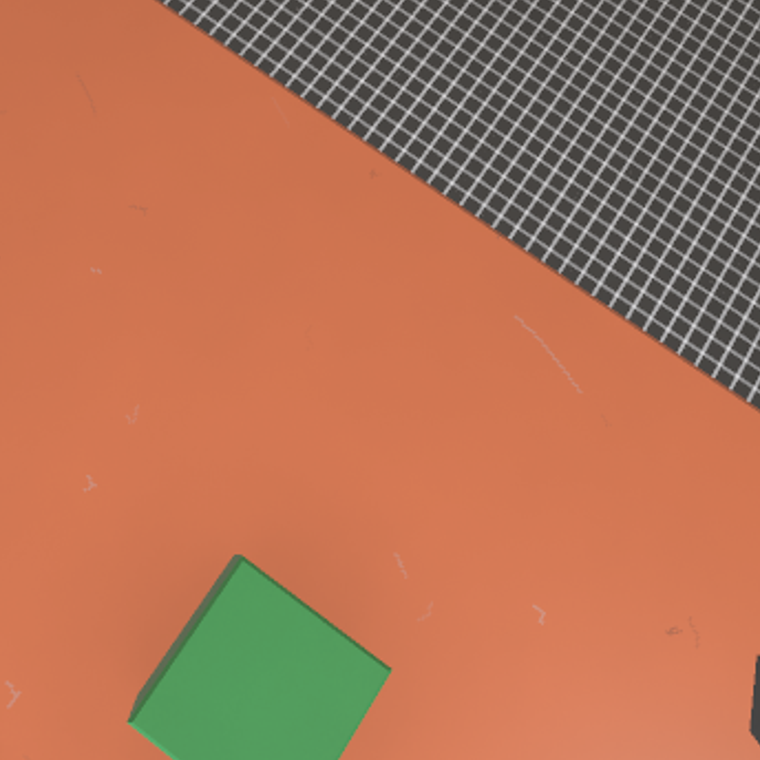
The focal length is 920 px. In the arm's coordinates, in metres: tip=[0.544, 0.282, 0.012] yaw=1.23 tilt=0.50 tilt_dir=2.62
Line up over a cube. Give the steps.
Cube: at (257, 683)
Where the gripper would land: (298, 639)
Offset right in the picture ≈ -0.009 m
Offset up in the picture ≈ -0.008 m
Picture right, in the arm's axes = (cos(yaw), sin(yaw)) = (cos(1.23), sin(1.23)) = (0.334, 0.942)
Picture up, in the arm's axes = (-sin(yaw), cos(yaw)) = (-0.942, 0.334)
Move = offset right · picture right + offset up · picture up = -0.009 · (0.334, 0.942) + (-0.008) · (-0.942, 0.334) = (0.005, -0.011) m
New position = tip + move = (0.544, 0.282) + (0.005, -0.011) = (0.549, 0.271) m
Distance to move = √(0.005² + (-0.011)²) = 0.012 m
Lined up already (within 0.02 m)? 0.012 < 0.02, so yes
